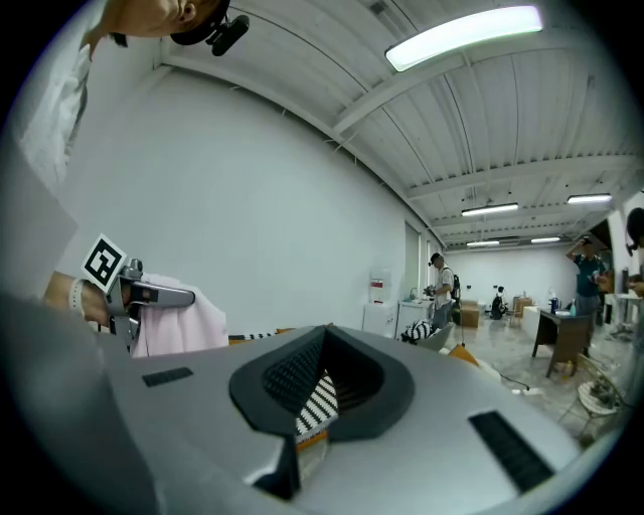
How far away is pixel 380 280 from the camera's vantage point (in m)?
1.78

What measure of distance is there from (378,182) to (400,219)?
0.90 metres

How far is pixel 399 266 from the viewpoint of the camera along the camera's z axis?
8.491ft

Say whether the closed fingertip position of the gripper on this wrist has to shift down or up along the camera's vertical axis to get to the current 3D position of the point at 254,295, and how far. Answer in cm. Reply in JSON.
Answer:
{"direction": "down", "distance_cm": 25.1}

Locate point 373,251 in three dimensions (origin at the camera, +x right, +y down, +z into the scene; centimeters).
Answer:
(66.0, -3.6, 205.2)

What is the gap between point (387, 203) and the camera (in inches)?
96.76

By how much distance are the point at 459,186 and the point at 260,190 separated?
9.408 feet

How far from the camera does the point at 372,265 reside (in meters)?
2.01

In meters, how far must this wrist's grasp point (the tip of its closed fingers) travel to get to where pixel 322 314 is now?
1.43

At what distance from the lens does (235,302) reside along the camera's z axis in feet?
3.16

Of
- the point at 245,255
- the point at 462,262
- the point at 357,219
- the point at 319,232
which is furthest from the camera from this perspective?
the point at 462,262

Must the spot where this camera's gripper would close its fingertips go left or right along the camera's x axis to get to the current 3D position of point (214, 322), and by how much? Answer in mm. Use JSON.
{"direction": "left", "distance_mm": 195}

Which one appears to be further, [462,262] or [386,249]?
[462,262]

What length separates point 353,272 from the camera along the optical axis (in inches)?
69.36

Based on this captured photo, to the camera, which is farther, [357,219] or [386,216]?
[386,216]

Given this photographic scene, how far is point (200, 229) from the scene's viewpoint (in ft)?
2.74

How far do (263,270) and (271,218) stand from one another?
417 mm

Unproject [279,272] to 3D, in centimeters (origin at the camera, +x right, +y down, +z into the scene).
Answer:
(-38.1, 14.2, 119.5)

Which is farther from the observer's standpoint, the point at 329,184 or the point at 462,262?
the point at 462,262

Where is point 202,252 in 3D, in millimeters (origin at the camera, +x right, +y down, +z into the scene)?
(-817, -10, 842)

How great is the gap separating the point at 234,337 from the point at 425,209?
426.9cm

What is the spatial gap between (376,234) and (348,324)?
4.212 feet

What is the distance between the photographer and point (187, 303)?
0.20 m

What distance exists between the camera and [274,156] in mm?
1202

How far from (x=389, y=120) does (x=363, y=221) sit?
129.9 cm

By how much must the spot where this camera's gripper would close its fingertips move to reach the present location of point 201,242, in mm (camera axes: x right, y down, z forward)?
(-817, -130, 732)

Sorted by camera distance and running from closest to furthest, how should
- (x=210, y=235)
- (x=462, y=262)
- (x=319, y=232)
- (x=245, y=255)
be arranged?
(x=210, y=235)
(x=245, y=255)
(x=319, y=232)
(x=462, y=262)
